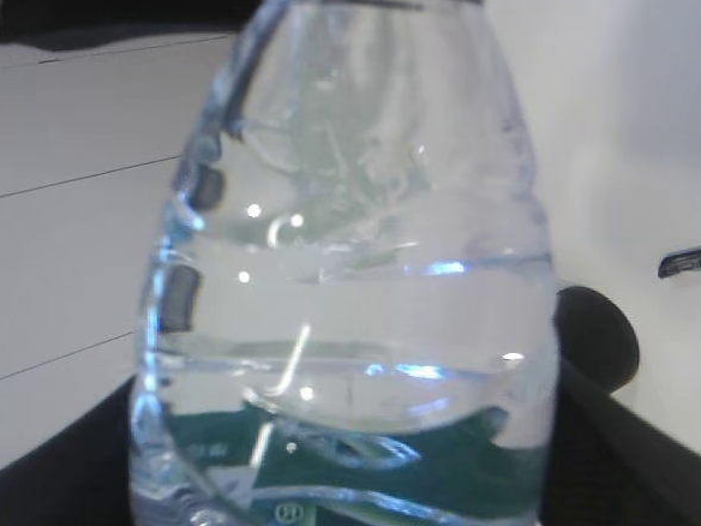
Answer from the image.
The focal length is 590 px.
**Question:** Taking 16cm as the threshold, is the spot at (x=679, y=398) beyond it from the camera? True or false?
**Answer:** True.

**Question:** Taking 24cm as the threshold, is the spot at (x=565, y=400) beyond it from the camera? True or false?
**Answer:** False.

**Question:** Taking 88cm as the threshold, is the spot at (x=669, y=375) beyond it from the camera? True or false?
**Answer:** False.

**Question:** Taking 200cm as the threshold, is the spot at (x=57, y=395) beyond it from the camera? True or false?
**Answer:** False.

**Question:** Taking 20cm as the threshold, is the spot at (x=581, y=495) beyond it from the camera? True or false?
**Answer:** False.

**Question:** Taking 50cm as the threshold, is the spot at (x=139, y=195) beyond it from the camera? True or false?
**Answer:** True.

